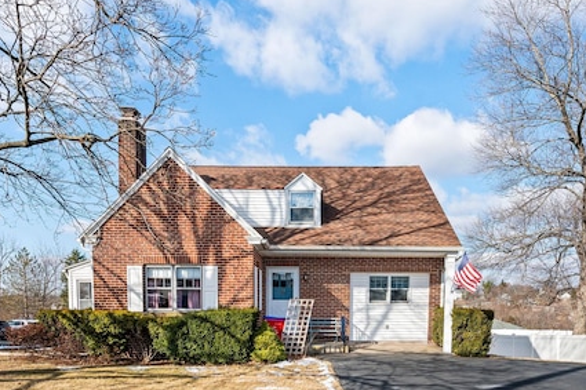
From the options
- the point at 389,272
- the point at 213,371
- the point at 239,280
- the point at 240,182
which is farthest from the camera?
the point at 240,182

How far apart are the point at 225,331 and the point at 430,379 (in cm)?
475

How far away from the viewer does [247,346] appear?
33.6ft

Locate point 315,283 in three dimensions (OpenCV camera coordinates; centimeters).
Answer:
(72, 307, 1445)

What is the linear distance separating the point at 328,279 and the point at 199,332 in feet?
18.6

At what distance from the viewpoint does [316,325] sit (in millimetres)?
14068

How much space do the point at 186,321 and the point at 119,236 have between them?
11.6 ft

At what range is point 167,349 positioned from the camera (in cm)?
1001

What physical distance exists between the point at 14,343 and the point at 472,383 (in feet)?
44.4

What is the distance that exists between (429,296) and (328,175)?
6838 mm

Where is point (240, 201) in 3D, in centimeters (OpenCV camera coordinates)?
(-206, 29, 1617)

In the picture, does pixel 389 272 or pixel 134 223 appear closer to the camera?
pixel 134 223

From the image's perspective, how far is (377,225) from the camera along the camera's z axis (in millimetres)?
15251

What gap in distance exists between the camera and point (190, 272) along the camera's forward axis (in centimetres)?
1195

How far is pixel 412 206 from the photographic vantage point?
16.5m

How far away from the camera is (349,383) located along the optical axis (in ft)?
26.7

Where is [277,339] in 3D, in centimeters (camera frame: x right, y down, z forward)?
(-41, 375, 1066)

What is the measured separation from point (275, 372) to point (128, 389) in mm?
3161

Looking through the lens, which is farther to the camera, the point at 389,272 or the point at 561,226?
the point at 561,226

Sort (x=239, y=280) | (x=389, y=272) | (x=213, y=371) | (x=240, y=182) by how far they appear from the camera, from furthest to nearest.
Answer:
(x=240, y=182) → (x=389, y=272) → (x=239, y=280) → (x=213, y=371)

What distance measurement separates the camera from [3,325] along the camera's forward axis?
26921mm

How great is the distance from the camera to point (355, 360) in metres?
10.8

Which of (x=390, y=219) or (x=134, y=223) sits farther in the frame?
(x=390, y=219)
